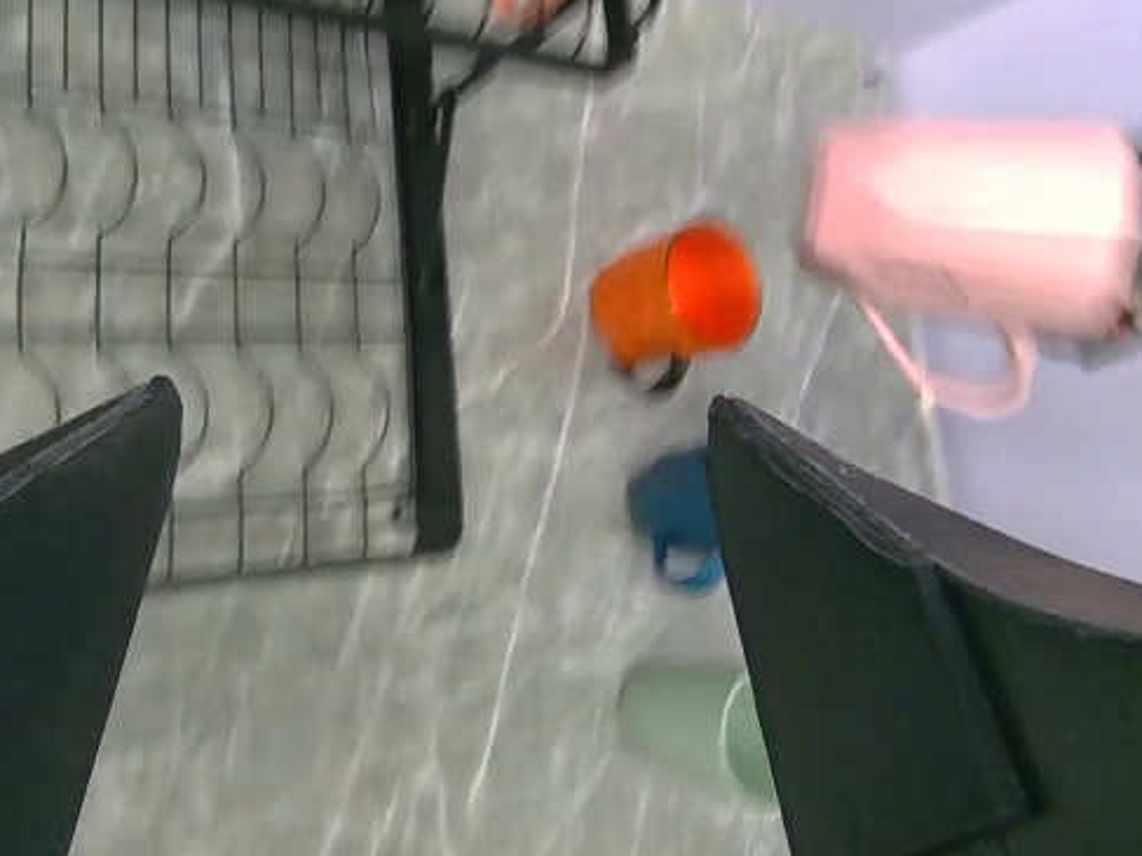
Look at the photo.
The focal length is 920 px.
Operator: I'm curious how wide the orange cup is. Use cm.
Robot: About 8.0 centimeters.
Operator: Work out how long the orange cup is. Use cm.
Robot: About 11.5 centimeters.
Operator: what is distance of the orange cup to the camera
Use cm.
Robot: About 63.6 centimeters.
